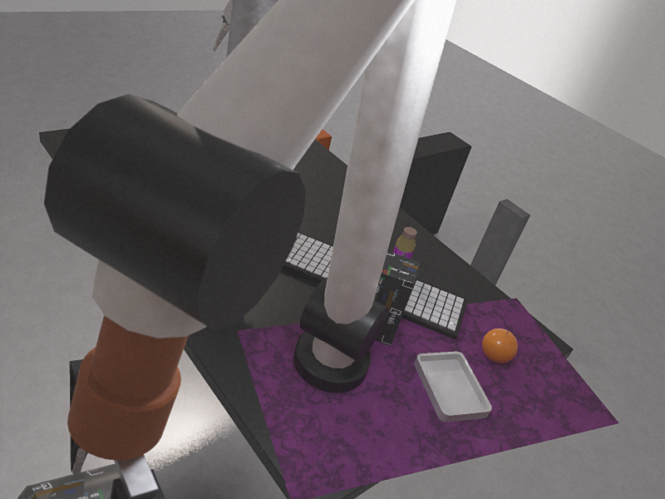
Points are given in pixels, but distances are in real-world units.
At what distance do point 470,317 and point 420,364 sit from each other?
0.230 metres

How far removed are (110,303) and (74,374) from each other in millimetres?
168

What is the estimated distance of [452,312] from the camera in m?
1.259

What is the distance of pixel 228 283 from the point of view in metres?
0.337

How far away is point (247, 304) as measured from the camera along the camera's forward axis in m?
0.377

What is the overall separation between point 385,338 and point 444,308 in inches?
7.17

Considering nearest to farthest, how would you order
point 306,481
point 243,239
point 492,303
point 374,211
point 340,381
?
1. point 243,239
2. point 374,211
3. point 306,481
4. point 340,381
5. point 492,303

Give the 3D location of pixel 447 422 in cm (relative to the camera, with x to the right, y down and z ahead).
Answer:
(20.4, 30.6, 104.4)

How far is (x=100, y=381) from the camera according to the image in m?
0.406

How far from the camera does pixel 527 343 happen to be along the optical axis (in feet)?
4.117

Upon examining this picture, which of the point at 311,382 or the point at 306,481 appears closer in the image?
the point at 306,481

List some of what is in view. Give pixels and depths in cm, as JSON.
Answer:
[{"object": "tray", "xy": [452, 387], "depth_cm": 110.8}]

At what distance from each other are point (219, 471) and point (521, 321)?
1133 mm

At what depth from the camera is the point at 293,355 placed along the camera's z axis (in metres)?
1.081

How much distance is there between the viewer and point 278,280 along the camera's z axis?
1.248 meters

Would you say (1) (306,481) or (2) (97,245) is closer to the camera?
(2) (97,245)

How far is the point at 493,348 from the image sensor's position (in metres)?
1.156

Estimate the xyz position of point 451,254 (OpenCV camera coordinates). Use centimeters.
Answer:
(29.6, 1.3, 145.9)
